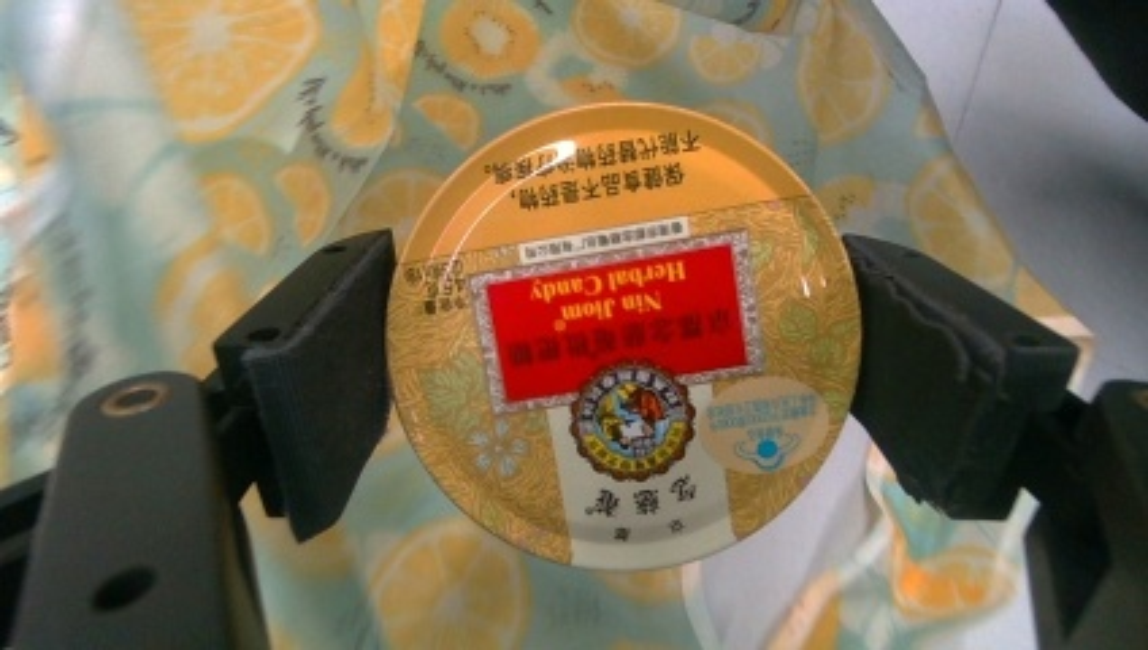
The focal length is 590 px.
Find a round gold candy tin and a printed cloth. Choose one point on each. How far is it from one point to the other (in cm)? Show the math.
Round gold candy tin: pixel (624, 318), depth ≈ 7.4 cm
Printed cloth: pixel (234, 131), depth ≈ 22.9 cm
Difference across the image ≈ 15.8 cm
Depth difference = 22.9 − 7.4 = 15.5 cm
Total distance = √(difference across the image² + depth difference²) = √(15.8² + 15.5²) = 22.1 cm
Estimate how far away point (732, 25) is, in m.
0.272
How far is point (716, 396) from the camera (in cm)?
7.5
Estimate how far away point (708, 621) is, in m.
0.188
